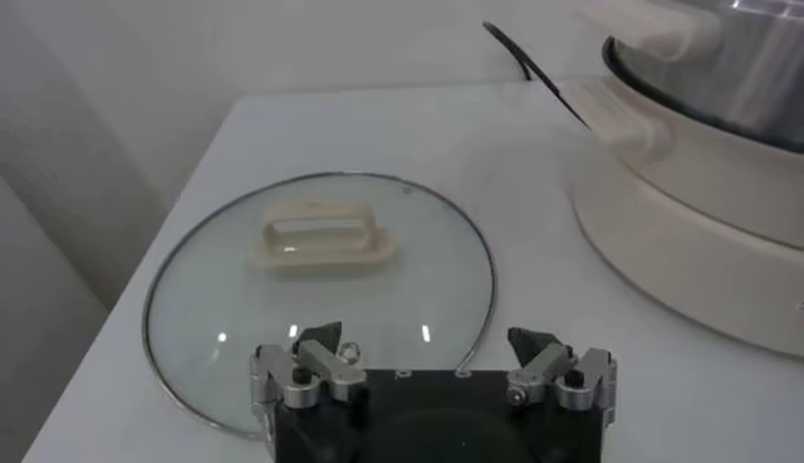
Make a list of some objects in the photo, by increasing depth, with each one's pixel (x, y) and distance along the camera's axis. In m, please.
1. metal steamer pot: [736, 67], 0.212 m
2. glass pot lid: [407, 276], 0.327 m

